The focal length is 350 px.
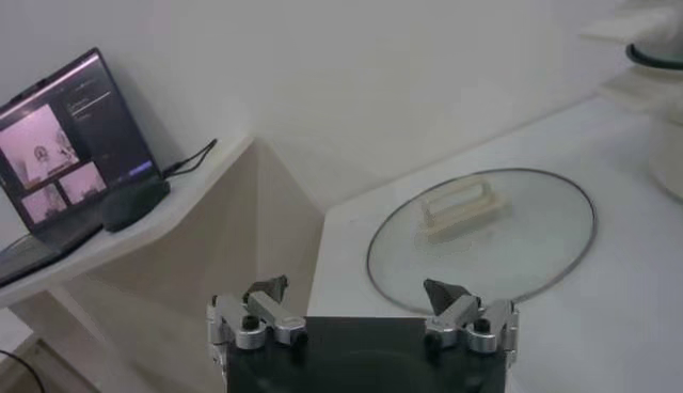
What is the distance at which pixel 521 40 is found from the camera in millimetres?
567

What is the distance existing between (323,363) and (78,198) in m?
0.73

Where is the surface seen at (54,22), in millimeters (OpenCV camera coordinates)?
(-492, -299, 593)

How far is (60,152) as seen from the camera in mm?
653

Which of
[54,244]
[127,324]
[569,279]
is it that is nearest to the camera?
[569,279]

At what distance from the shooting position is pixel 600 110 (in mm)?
550

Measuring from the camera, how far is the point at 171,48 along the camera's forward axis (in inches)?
23.65

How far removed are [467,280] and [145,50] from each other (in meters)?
0.63

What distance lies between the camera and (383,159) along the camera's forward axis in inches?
26.49

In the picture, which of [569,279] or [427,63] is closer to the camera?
[569,279]

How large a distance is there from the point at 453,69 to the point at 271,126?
0.34 metres

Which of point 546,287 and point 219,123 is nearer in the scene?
point 546,287

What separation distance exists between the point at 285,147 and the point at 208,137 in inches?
5.83

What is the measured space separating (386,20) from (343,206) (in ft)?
1.10

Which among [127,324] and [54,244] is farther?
[127,324]

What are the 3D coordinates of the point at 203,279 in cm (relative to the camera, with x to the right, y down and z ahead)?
(-33.2, 19.1, 83.0)

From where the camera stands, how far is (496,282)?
357 mm

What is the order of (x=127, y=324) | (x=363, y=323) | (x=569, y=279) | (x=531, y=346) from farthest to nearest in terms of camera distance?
(x=127, y=324) → (x=569, y=279) → (x=531, y=346) → (x=363, y=323)

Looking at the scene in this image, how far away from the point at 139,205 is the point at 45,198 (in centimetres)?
41.6

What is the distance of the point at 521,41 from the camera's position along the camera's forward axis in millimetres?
568

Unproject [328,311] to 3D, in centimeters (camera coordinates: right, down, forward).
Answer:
(-1.9, 14.1, 44.0)

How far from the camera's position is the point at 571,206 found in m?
0.40

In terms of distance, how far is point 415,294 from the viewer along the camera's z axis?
39.5cm
